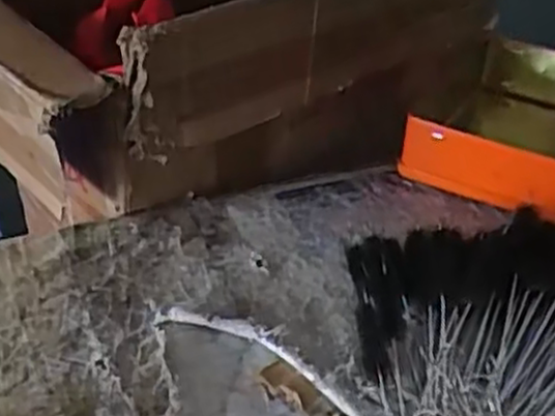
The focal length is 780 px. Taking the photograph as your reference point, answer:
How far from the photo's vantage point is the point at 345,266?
2.075ft

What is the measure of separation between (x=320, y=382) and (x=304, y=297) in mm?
91

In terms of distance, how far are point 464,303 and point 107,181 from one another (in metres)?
0.310

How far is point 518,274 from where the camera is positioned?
1.813 feet

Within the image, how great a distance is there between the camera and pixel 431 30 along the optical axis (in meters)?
0.753

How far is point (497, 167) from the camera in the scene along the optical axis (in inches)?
26.93

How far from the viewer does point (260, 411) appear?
0.526 metres

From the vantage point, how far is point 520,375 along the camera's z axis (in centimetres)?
51.3

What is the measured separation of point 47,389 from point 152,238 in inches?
6.59

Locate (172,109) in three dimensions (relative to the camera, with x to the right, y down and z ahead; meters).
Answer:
(-0.083, -0.078, 0.608)

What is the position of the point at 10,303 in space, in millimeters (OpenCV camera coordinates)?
(-200, 72, 583)

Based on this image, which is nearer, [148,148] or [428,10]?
[148,148]

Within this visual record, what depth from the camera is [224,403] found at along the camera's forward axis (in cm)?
52.6

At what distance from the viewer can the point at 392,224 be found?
2.230 ft

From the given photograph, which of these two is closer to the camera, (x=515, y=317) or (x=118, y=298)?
(x=515, y=317)

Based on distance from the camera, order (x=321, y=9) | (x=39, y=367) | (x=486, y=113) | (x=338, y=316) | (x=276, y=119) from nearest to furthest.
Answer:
1. (x=39, y=367)
2. (x=338, y=316)
3. (x=321, y=9)
4. (x=276, y=119)
5. (x=486, y=113)

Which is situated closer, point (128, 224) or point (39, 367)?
point (39, 367)

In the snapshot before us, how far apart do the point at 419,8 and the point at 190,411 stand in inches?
16.67

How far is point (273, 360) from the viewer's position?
21.79 inches

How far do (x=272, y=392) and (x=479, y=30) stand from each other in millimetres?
461

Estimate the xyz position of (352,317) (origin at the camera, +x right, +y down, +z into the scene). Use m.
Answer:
(0.055, 0.080, 0.589)

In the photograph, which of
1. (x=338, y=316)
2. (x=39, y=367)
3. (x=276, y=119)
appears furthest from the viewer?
(x=276, y=119)

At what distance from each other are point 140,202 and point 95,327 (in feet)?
0.508
